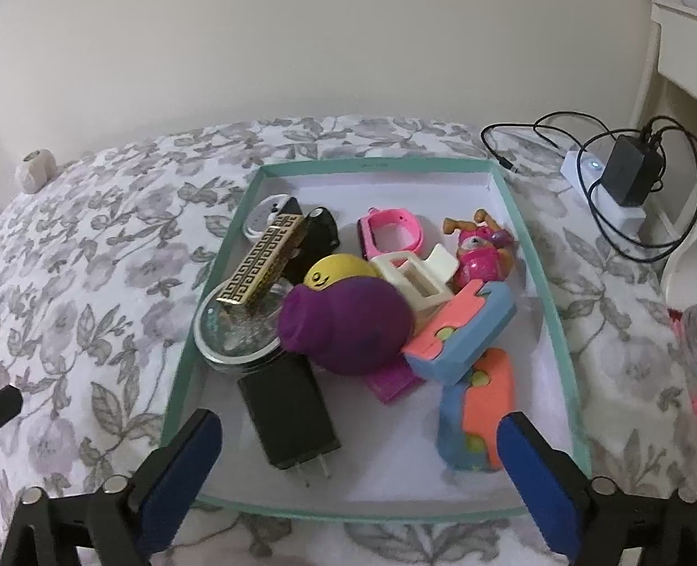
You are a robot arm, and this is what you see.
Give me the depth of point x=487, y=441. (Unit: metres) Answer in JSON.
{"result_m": 0.148}

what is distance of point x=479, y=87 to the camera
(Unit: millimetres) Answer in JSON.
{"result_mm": 410}

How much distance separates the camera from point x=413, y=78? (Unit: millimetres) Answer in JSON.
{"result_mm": 425}

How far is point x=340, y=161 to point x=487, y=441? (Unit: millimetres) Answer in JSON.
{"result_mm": 270}

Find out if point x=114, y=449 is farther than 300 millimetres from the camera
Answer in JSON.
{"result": false}

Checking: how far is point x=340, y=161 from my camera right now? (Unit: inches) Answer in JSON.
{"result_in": 12.5}

